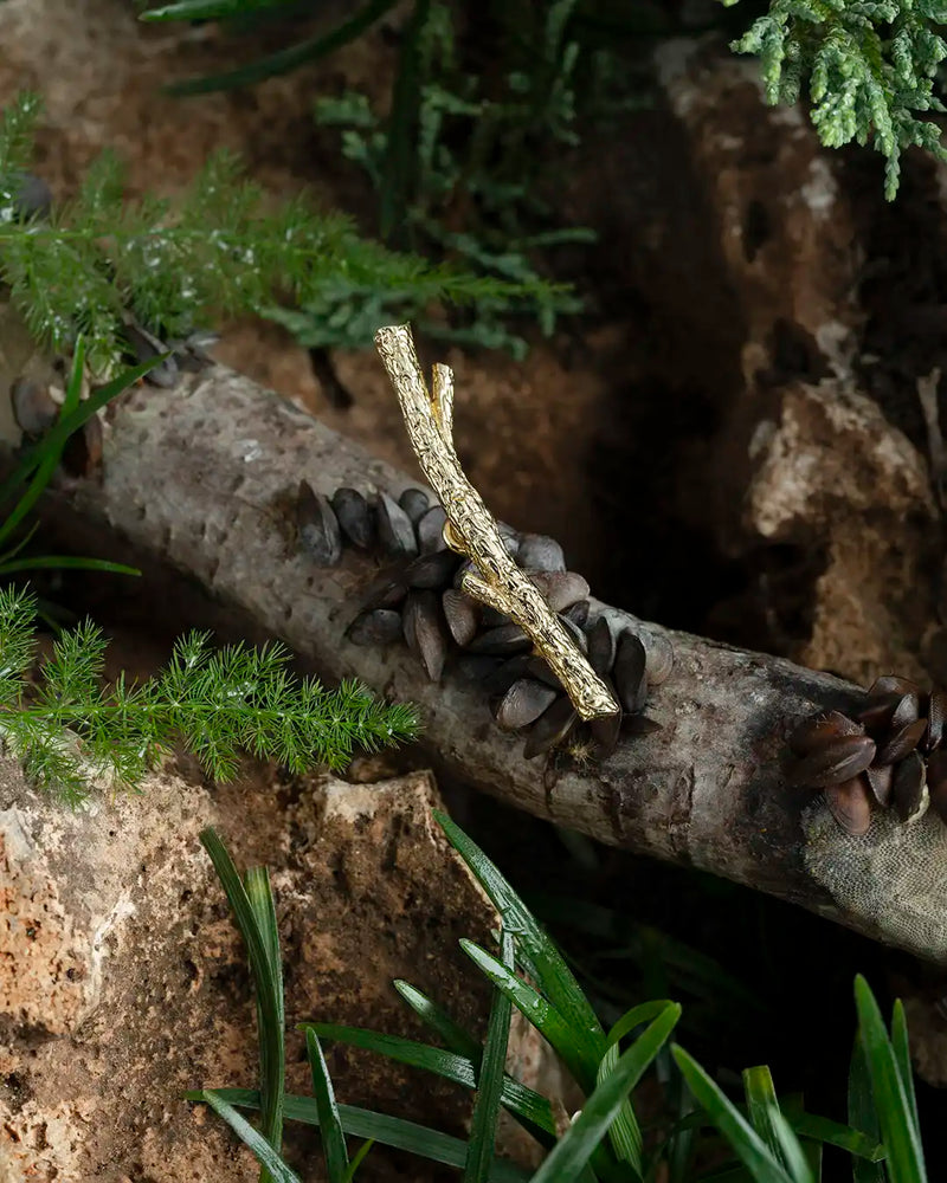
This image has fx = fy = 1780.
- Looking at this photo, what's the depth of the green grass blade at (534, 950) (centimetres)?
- 22.8 cm
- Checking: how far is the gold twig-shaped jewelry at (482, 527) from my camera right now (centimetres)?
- 22.7 cm
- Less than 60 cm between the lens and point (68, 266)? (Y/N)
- Y
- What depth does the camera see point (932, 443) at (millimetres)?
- 276 mm
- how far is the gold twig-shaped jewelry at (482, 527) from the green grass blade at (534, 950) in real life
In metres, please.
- 0.055 m
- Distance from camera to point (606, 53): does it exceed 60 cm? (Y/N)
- N
